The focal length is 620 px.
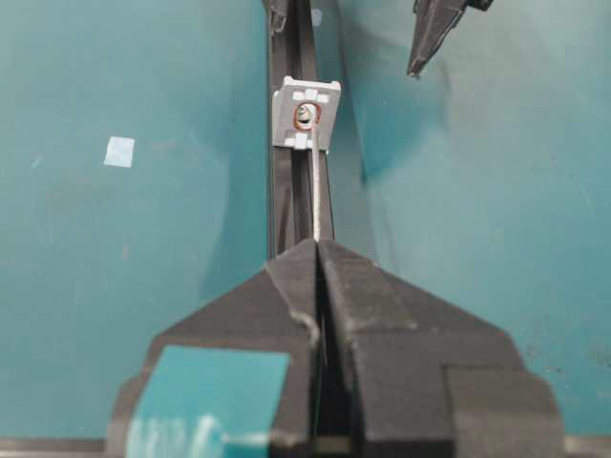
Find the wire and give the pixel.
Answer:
(315, 204)

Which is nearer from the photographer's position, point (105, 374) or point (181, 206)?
point (105, 374)

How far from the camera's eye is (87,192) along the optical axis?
243mm

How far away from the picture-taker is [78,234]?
22.9cm

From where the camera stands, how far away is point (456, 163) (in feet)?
0.96

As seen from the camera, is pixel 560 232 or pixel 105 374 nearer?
pixel 105 374

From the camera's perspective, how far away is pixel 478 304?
0.24 meters

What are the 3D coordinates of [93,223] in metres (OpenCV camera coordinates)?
(-0.078, -0.005, 0.233)

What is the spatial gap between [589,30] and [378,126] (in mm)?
204

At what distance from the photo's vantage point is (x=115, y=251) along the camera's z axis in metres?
0.23

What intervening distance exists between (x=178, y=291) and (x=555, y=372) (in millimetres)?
139

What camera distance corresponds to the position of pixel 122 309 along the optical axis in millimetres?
211

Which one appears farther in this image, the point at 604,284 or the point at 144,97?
the point at 144,97

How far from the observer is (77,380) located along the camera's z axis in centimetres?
19.2

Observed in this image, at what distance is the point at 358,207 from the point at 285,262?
0.457 ft

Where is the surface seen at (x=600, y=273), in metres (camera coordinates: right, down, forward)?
(0.127, 0.015, 0.263)

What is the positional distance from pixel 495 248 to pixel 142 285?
0.14 metres

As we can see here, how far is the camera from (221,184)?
0.26 metres
